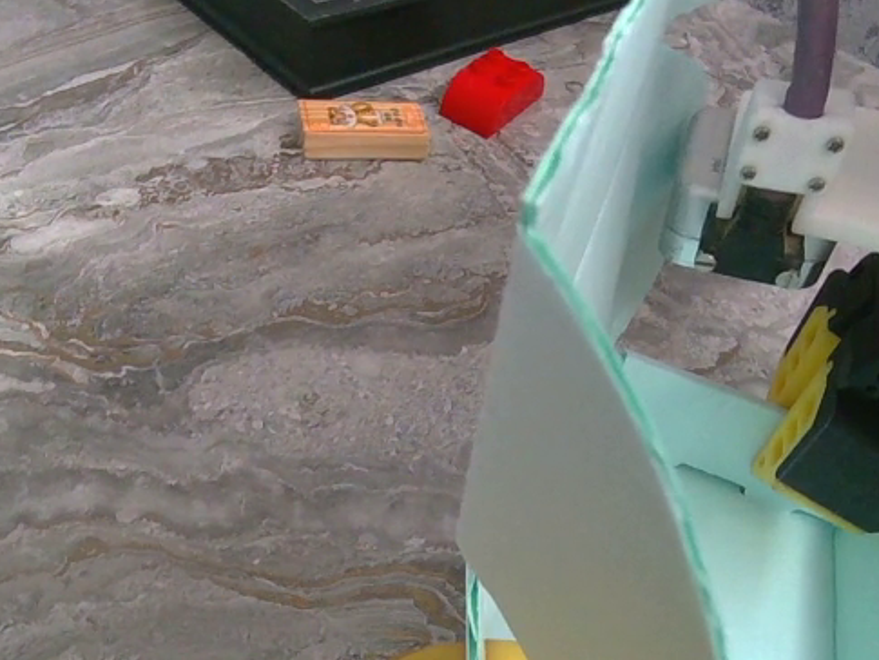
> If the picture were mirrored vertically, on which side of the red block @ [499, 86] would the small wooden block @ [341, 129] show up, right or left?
left
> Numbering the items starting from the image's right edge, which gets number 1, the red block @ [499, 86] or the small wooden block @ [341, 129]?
the red block
